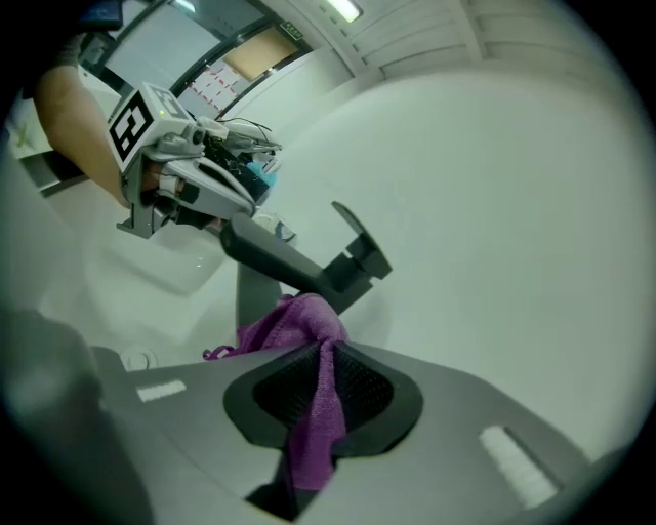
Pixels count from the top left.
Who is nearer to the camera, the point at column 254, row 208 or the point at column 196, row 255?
Between the point at column 254, row 208 and the point at column 196, row 255, the lens is nearest to the point at column 254, row 208.
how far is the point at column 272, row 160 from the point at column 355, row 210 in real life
A string stretched from the point at column 355, row 210 to the point at column 272, row 160 would measure 112.4 cm.
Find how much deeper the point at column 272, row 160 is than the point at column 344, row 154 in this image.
Depth-wise, the point at column 272, row 160 exceeds the point at column 344, row 154 by 55.4 cm.
